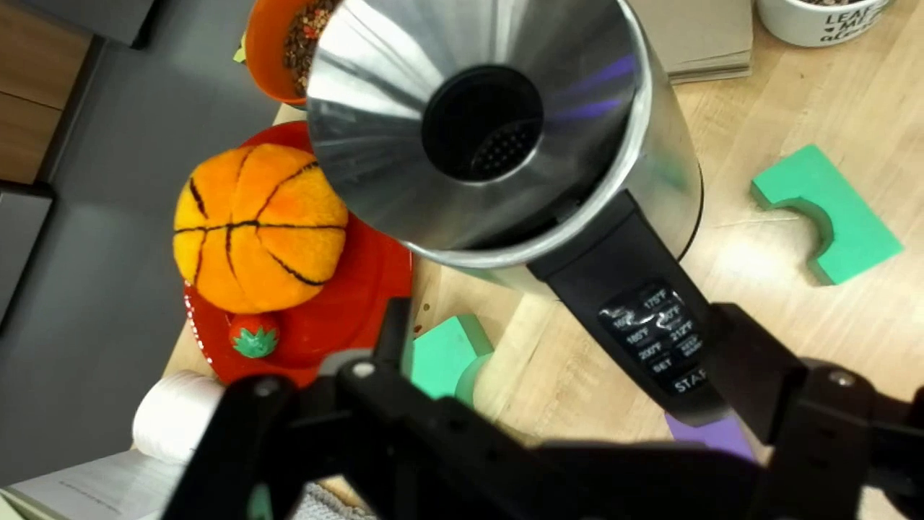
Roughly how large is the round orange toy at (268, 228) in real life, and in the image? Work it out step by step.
Actual span: about 13.0 cm
Edges: (174, 228), (344, 228)
Span in pixels = 344 - 174 = 170 px
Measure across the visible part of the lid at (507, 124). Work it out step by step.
Actual span: about 9.7 cm
Edges: (309, 124), (623, 124)
Span in pixels = 623 - 309 = 314 px
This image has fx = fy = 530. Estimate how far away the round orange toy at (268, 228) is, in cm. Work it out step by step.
Depth = focal length * actual span / span in pixels = 530 * 13.0 / 170 = 40.5 cm
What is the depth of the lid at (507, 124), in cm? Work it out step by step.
Depth = focal length * actual span / span in pixels = 530 * 9.7 / 314 = 16.4 cm
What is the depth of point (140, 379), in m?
1.940
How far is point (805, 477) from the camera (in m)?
0.079
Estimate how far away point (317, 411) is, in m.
0.109
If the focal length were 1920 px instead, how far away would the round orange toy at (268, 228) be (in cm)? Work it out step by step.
Depth = focal length * actual span / span in pixels = 1920 * 13.0 / 170 = 146.8 cm
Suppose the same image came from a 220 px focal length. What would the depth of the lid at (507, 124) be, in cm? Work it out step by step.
Depth = focal length * actual span / span in pixels = 220 * 9.7 / 314 = 6.8 cm
